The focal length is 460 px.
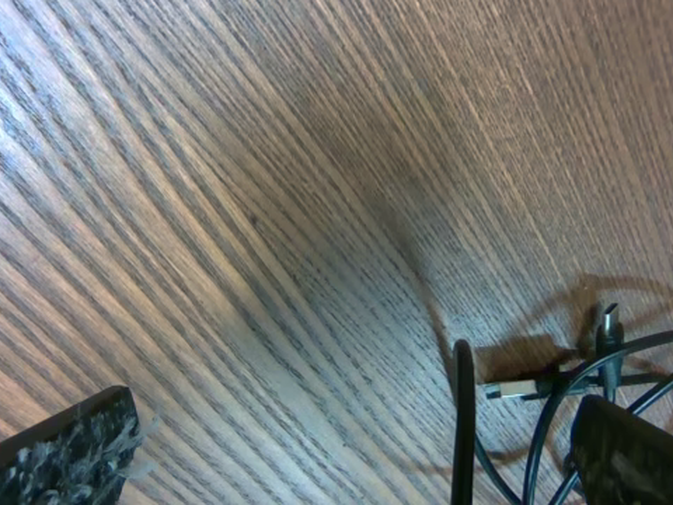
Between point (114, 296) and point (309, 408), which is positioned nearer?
point (114, 296)

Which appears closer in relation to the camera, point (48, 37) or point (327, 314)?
point (48, 37)

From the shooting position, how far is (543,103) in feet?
0.367

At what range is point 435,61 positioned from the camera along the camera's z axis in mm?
105

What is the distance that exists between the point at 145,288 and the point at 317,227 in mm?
47

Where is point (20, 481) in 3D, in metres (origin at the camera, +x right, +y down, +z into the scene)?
(-0.045, 0.032, 0.066)

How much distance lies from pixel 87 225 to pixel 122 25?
0.150 feet

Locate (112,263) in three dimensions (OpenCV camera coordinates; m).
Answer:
(-0.055, 0.003, 0.116)

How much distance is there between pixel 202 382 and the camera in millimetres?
134

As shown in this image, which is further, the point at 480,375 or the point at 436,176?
the point at 480,375

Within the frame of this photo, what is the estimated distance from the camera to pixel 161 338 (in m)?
0.127

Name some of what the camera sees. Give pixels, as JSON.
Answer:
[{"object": "cables", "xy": [613, 357]}]

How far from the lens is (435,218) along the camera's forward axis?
12.2 cm

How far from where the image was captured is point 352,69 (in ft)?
0.339

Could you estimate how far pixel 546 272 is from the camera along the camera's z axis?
134 millimetres

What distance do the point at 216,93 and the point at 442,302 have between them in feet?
0.271

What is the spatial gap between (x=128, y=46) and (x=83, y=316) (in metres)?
0.068

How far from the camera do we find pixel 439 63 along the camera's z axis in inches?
4.14
